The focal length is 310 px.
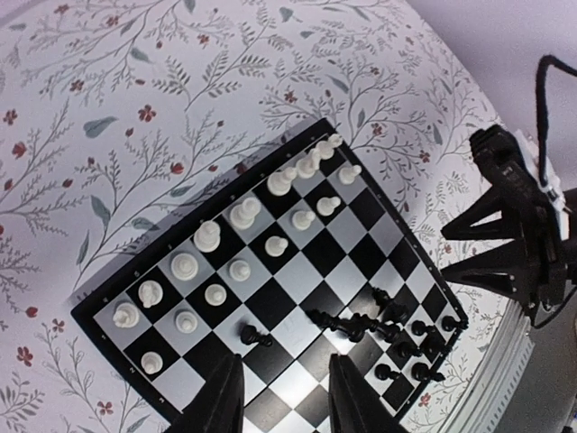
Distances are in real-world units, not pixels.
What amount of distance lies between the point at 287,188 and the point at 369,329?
0.141 meters

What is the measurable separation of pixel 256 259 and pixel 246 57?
0.683 feet

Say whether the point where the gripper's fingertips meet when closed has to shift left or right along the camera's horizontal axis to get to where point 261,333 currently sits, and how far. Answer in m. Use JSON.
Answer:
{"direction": "left", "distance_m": 0.020}

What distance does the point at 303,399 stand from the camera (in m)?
0.222

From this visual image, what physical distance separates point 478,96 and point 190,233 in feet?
1.690

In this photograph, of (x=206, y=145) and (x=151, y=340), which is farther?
(x=206, y=145)

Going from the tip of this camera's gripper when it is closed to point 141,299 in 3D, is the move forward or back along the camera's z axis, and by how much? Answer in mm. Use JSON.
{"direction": "forward", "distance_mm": 100}

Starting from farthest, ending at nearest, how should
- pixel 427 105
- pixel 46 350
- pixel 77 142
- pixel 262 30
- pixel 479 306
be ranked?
pixel 427 105 > pixel 479 306 > pixel 262 30 > pixel 77 142 > pixel 46 350

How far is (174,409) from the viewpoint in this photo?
18.8 cm

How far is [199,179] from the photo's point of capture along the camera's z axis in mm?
251

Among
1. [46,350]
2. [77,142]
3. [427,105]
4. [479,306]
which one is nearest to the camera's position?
[46,350]

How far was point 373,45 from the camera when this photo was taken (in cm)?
36.9

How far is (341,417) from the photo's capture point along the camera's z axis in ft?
0.242

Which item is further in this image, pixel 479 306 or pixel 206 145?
pixel 479 306

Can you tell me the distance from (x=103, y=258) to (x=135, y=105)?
13.7cm

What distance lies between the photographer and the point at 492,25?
383 mm

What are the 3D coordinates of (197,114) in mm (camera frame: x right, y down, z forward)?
(-80, -89, 263)

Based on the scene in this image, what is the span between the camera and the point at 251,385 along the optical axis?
211 mm

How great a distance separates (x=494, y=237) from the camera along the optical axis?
235 mm

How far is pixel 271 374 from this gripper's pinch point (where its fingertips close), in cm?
14.7

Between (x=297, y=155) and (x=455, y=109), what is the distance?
302mm

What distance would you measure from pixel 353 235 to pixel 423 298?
0.104 m

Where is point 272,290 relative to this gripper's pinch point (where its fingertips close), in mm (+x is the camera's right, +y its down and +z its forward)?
(-11, 9, 141)

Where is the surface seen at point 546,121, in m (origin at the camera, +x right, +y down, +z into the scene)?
(0.143, -0.050, 0.121)

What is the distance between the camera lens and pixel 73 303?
0.194 m

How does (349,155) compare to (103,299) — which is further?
(349,155)

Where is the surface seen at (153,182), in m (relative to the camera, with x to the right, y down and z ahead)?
(-0.109, -0.024, 0.237)
